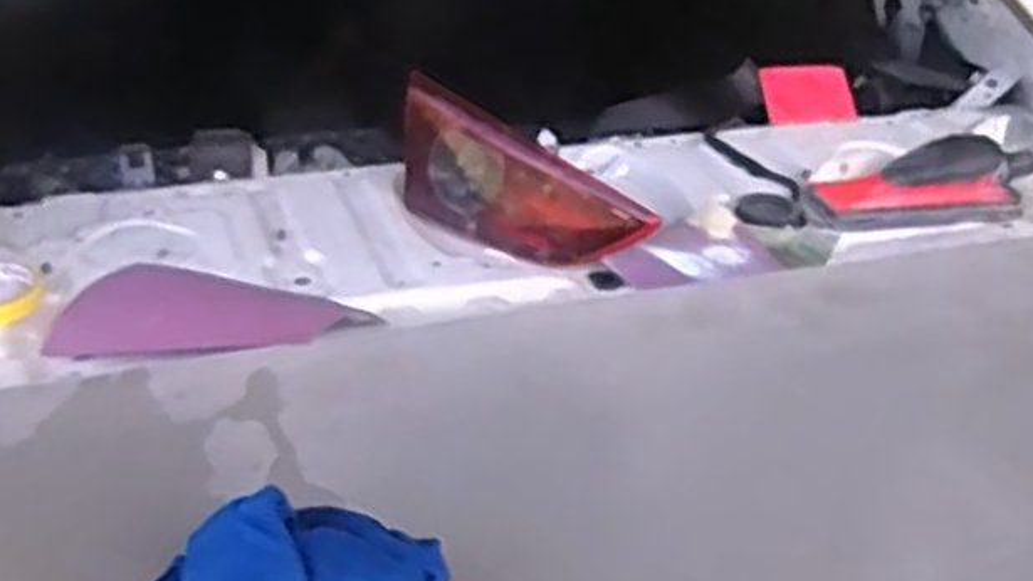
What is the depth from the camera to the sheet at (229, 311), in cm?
84.5
